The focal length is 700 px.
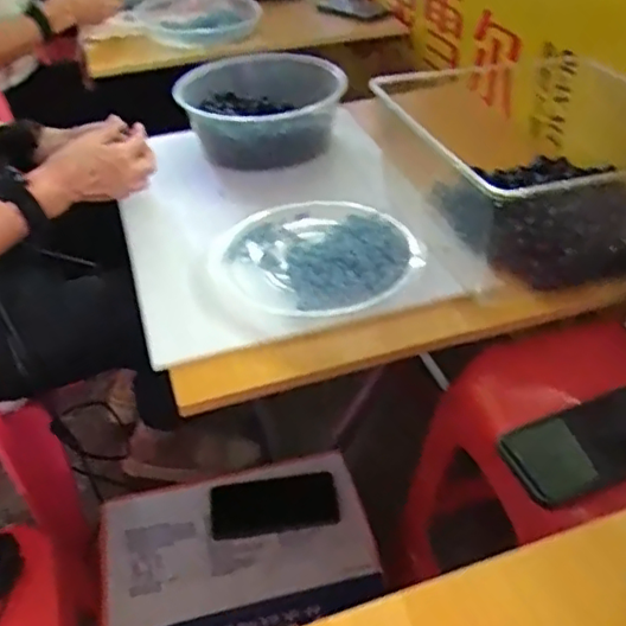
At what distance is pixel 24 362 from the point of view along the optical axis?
32.22 inches

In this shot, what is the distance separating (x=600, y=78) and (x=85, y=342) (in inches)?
28.98

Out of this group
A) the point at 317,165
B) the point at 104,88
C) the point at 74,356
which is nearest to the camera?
the point at 74,356

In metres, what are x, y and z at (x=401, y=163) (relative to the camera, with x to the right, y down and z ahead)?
(0.133, -0.226, 1.052)

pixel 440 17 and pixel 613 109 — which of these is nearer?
pixel 613 109

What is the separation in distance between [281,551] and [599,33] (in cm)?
183.2

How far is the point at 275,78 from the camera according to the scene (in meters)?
1.059

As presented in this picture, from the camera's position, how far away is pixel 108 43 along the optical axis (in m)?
1.280

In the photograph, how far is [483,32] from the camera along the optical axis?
3.733 feet

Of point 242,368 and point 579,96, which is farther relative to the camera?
point 579,96

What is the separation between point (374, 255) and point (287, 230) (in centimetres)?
12.3

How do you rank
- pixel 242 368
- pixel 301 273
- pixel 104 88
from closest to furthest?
pixel 242 368
pixel 301 273
pixel 104 88

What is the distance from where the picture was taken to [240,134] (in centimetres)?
97.0

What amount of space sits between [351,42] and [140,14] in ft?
1.487

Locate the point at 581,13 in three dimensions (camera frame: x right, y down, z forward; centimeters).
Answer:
(76.9, -85.6, 199.8)

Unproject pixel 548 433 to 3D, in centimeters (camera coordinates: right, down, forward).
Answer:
(20.7, 10.6, 60.9)

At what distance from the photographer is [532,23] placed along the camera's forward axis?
80.28 inches

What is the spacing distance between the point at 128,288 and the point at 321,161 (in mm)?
379

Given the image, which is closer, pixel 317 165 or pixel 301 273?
pixel 301 273

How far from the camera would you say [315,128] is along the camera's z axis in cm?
99.2

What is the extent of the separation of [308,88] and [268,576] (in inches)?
27.81

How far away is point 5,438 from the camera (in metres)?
0.878

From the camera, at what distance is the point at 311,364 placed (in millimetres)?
675
